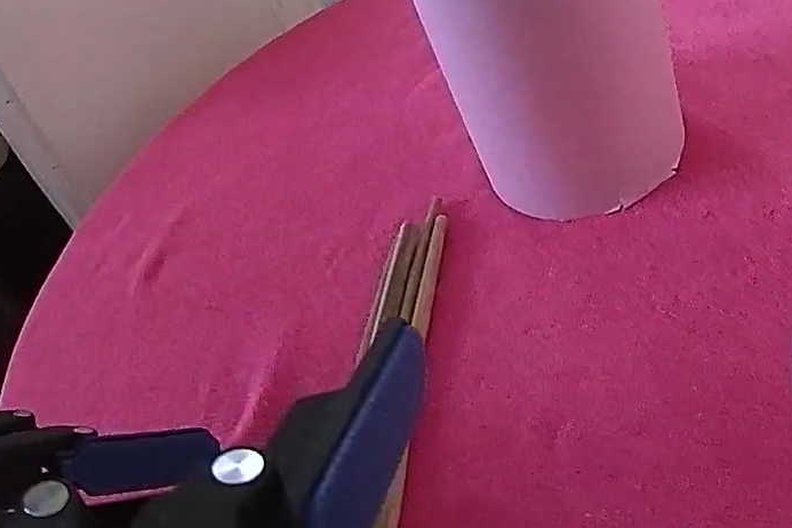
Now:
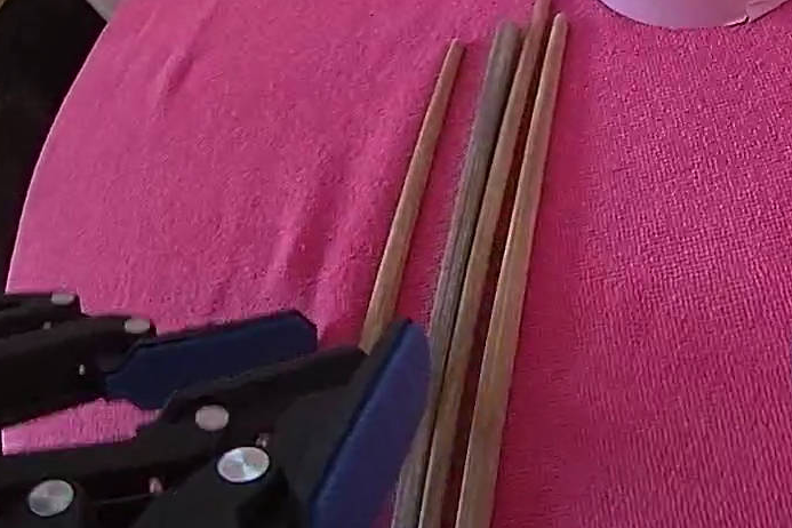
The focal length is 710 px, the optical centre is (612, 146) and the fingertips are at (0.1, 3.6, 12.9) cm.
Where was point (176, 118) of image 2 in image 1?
[153, 304]
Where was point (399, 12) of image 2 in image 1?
[346, 217]
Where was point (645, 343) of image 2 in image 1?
[550, 458]
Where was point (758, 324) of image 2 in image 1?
[643, 435]
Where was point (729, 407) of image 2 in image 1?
[624, 498]
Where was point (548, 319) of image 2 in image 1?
[471, 447]
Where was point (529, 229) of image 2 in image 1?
[451, 381]
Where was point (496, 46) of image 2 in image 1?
[409, 241]
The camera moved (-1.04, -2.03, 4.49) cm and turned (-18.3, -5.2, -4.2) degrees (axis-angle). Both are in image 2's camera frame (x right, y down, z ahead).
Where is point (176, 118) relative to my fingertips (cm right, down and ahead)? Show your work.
Match in image 1: (153, 304)
Lens distortion: too large to triangulate
Depth ≈ 23.4 cm
Right of the camera ≈ -16.7 cm
Down from the camera ≈ -1.1 cm
From the fingertips = (right, down, depth) − fingertips = (-16.7, -1.1, 23.4) − (0.1, 3.6, 12.9) = (-16.8, -4.7, 10.5) cm
Would the fingertips close on that exact spot? no
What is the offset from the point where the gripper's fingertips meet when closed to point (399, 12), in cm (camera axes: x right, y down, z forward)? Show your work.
Match in image 1: (346, 217)
Lens distortion: too large to triangulate
Depth ≈ 23.2 cm
Right of the camera ≈ -7.3 cm
Down from the camera ≈ -4.6 cm
From the fingertips = (right, down, depth) − fingertips = (-7.3, -4.6, 23.2) − (0.1, 3.6, 12.9) = (-7.4, -8.2, 10.3) cm
Would the fingertips close on that exact spot? no
